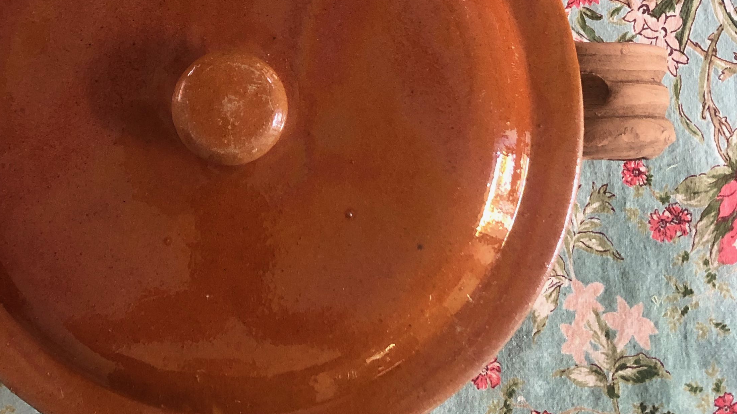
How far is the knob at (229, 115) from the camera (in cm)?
34.8
